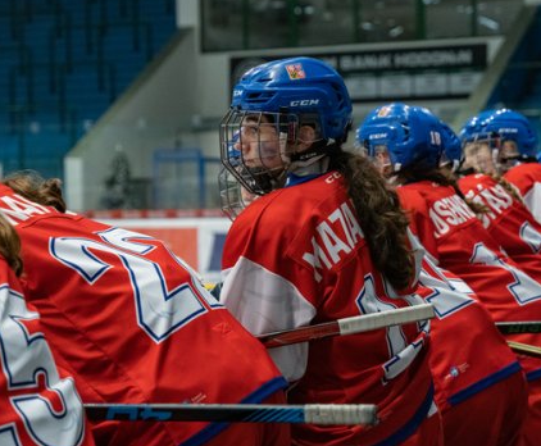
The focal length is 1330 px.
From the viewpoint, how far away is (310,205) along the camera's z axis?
2.98m

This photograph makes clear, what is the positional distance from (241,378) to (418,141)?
70.5 inches

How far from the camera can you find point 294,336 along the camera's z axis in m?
2.88

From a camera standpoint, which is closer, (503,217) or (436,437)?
(436,437)

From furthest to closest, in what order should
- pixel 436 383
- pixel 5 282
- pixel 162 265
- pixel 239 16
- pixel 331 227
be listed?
pixel 239 16 > pixel 436 383 > pixel 331 227 > pixel 162 265 > pixel 5 282

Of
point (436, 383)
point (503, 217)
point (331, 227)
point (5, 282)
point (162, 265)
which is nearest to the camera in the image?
point (5, 282)

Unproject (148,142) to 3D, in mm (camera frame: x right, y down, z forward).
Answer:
(-1387, -908, 15067)

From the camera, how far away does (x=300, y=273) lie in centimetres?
291

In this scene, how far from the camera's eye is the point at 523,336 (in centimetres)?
433

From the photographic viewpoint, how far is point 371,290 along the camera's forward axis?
3031 mm

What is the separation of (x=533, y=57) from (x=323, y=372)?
51.8 feet

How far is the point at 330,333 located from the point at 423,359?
0.46 metres

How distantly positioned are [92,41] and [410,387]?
1794 centimetres

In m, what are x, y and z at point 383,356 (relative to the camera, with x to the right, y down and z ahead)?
(0.26, 0.30, 3.03)

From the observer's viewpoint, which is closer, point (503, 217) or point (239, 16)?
point (503, 217)

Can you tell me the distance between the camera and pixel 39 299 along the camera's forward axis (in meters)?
2.42

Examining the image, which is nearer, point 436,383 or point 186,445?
point 186,445

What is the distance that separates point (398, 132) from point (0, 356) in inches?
91.4

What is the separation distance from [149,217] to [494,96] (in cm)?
649

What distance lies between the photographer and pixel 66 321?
2412 mm

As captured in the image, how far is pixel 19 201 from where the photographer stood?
260 centimetres

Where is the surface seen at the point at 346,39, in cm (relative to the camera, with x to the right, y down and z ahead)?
(109, -264, 1909)

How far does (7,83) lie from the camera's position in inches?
780
